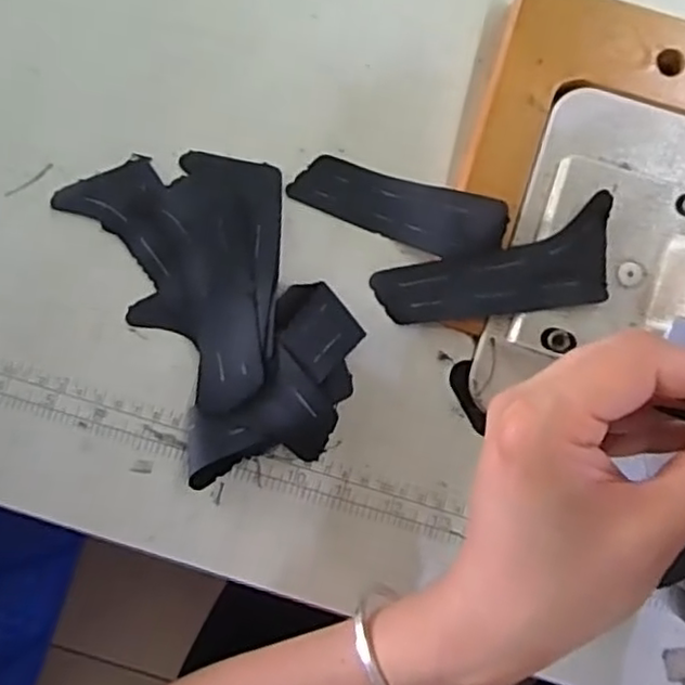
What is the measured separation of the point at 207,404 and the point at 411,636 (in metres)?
0.151

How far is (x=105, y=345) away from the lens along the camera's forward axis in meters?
0.364

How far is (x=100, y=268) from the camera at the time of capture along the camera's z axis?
0.367m

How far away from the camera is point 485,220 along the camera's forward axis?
14.47 inches

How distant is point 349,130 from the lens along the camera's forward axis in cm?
38.7

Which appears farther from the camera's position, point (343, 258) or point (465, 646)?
point (343, 258)

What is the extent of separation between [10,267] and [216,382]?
0.125 meters

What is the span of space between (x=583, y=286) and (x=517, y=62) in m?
0.122

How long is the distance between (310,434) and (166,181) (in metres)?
0.154

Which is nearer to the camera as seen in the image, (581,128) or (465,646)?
(465,646)

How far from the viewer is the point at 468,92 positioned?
39.3 centimetres

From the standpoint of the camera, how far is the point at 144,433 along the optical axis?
35.7cm

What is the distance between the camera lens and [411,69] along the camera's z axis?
1.293ft

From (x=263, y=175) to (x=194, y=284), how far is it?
0.070 m

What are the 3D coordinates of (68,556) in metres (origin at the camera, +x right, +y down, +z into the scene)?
(-0.390, 0.305, 1.013)

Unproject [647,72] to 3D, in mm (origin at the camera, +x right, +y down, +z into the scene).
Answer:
(159, -141, 370)

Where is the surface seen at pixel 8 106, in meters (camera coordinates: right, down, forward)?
(-0.180, -0.127, 0.383)

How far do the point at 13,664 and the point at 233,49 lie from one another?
0.867 metres

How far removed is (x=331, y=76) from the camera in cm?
39.2

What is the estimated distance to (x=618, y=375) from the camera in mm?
215
